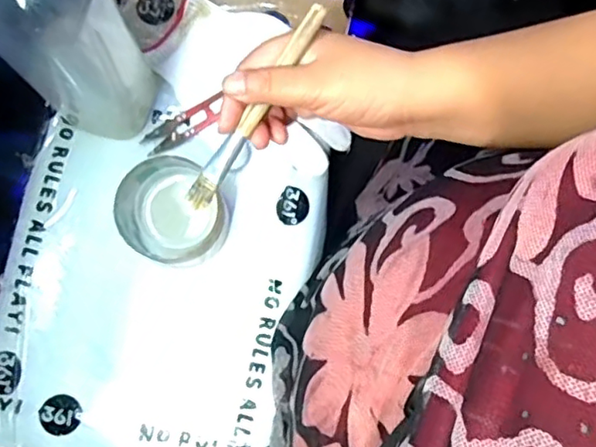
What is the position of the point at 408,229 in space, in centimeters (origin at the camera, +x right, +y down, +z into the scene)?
(6.8, 0.4, 36.4)

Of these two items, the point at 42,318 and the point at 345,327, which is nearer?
the point at 345,327

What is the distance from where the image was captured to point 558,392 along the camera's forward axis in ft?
0.667

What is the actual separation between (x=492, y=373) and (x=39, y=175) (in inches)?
17.08

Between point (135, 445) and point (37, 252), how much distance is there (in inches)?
7.03

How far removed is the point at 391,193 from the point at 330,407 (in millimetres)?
284

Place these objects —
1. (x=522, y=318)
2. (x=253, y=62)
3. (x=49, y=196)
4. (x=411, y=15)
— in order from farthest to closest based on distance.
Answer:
(x=411, y=15)
(x=49, y=196)
(x=253, y=62)
(x=522, y=318)

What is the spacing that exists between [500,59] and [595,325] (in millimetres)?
200

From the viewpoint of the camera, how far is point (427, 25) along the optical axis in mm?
760

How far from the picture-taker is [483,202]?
350 millimetres

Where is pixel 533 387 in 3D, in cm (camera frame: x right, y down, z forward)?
(8.4, 5.9, 21.0)

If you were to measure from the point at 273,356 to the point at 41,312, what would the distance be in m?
0.195

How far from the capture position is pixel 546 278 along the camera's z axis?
22.5cm

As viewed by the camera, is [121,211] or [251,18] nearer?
[121,211]

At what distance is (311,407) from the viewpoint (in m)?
0.362

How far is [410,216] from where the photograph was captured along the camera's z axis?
1.228 feet

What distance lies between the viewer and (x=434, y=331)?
0.314 meters

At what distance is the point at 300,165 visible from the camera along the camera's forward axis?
524 millimetres

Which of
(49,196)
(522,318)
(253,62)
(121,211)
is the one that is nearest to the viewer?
(522,318)

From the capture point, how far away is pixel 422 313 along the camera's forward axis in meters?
0.321

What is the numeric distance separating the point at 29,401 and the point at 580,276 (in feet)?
1.461

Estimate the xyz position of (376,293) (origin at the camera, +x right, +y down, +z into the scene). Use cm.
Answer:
(4.6, 4.1, 35.3)

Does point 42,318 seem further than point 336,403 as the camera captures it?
Yes
